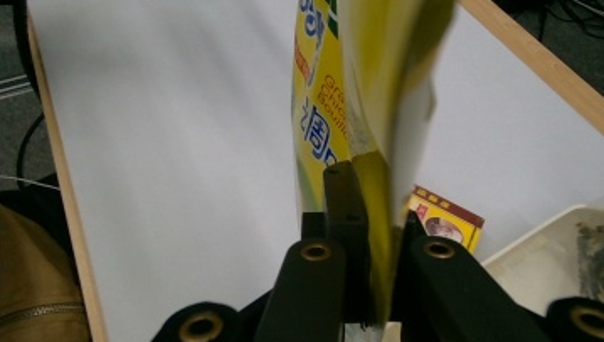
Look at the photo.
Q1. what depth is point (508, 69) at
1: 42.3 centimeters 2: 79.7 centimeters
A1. 1: 42.3 centimeters

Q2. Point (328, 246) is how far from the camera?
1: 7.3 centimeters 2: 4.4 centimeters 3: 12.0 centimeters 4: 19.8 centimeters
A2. 1: 7.3 centimeters

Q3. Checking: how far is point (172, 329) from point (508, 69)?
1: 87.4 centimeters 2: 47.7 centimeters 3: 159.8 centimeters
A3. 2: 47.7 centimeters

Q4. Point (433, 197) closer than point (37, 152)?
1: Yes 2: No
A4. 1: Yes

